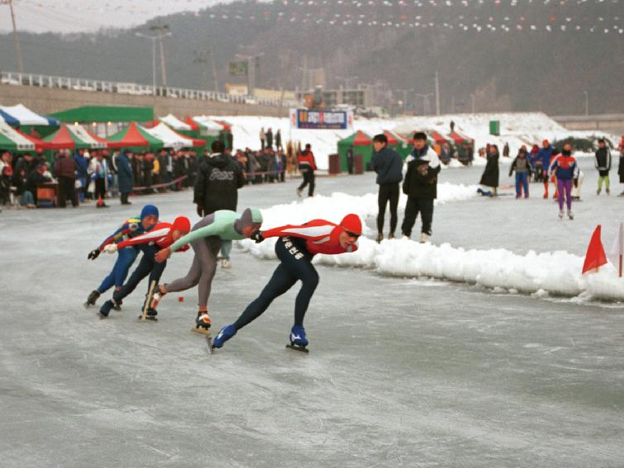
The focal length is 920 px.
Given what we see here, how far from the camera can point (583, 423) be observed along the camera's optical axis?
5554mm

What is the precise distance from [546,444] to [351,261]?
8446mm

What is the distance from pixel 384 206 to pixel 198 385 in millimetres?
10158

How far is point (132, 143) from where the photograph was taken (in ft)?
113

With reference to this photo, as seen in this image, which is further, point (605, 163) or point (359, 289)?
point (605, 163)

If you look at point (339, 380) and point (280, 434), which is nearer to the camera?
point (280, 434)

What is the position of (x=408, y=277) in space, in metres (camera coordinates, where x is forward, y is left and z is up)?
(12.40, -1.31, -0.59)

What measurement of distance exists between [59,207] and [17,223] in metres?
5.51

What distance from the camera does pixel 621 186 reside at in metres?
34.5

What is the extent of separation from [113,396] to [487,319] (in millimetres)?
4310

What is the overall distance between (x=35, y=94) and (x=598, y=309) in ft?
199

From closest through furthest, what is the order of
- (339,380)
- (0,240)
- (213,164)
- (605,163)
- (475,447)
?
(475,447), (339,380), (213,164), (0,240), (605,163)

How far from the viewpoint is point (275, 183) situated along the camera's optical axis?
140 feet

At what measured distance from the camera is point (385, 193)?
16.2 m

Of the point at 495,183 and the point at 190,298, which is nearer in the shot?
the point at 190,298

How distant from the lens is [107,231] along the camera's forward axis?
1903 centimetres

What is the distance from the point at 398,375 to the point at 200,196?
20.3 ft

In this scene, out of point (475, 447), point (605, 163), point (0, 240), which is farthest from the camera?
point (605, 163)

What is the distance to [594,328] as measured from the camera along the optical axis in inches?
342

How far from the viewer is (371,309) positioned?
993cm

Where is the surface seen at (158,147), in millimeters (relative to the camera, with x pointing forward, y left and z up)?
(38560, 6447, 3649)

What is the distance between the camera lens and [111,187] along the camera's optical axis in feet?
108

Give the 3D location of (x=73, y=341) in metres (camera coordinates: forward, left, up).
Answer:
(8.23, 2.14, -0.97)
